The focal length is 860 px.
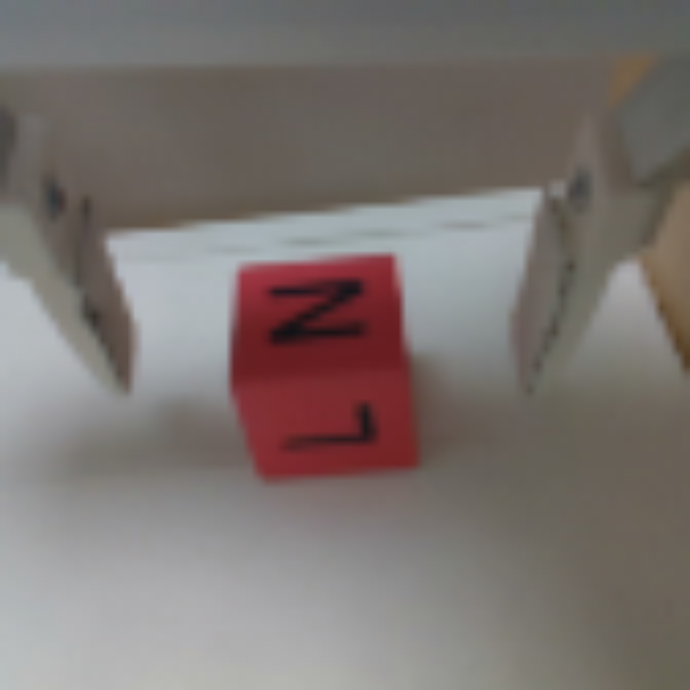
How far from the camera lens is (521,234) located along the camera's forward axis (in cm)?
21.8

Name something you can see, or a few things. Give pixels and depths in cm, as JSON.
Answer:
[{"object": "pink block", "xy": [332, 373], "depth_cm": 15.4}]

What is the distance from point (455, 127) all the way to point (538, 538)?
191 millimetres

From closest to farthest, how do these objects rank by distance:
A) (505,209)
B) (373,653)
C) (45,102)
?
(373,653)
(505,209)
(45,102)

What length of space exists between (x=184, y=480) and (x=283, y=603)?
0.035 m

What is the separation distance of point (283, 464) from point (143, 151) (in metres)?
0.182

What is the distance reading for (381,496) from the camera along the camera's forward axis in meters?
0.176

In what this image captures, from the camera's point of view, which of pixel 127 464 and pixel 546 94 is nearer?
pixel 127 464

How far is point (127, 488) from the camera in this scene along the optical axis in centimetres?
18.0

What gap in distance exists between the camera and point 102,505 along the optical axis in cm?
17.8

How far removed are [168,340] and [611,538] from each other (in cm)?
10.7

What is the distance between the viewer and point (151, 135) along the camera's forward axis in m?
0.312

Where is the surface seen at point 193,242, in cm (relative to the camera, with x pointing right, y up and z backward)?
(-4.1, 2.7, -22.3)

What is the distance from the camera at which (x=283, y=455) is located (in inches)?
6.80

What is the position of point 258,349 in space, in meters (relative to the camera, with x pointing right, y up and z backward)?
(-0.017, -0.001, -0.159)

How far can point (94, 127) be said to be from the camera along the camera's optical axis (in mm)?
307

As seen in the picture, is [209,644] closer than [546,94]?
Yes

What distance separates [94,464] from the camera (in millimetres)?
183
